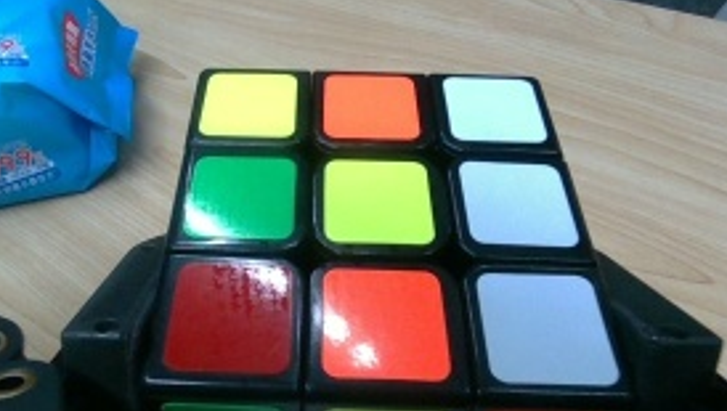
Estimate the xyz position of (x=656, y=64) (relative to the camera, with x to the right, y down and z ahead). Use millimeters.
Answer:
(149, -71, 319)

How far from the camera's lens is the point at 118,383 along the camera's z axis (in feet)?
0.203

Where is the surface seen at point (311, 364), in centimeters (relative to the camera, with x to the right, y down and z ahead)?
(-0.6, 1.8, 6.5)

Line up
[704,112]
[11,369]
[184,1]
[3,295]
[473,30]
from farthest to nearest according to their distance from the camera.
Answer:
[184,1]
[473,30]
[704,112]
[3,295]
[11,369]

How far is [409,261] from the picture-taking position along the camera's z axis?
7.5 cm

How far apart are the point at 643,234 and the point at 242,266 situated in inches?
8.08

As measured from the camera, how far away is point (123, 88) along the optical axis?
0.285m

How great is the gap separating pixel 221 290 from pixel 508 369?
3.5cm

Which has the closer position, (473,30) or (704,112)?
(704,112)

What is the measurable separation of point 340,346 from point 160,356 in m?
0.021

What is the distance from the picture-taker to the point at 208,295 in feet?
0.226

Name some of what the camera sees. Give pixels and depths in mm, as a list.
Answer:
- puzzle cube [378, 250]: 75 mm

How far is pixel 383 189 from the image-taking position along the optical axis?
8.1cm

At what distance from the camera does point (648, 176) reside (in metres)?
0.260

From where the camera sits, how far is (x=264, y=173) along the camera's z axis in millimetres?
81

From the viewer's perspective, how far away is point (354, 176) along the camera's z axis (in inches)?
3.21

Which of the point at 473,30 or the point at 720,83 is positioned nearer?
the point at 720,83

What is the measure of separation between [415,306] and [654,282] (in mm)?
179
